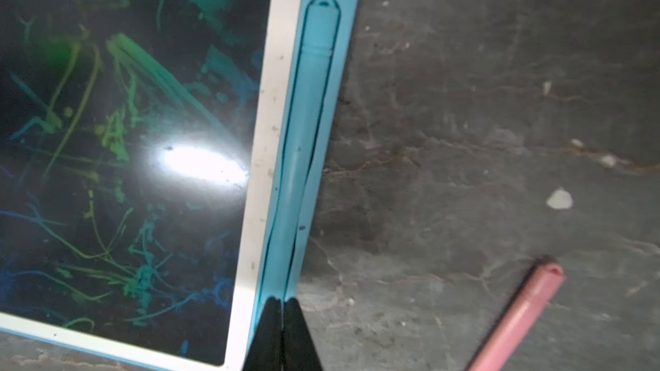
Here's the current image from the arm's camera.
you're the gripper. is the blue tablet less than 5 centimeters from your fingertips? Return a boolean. False
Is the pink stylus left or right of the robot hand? right
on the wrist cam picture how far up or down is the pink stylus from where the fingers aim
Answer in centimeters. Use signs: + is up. 0.4
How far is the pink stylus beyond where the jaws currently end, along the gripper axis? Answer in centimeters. 0.9
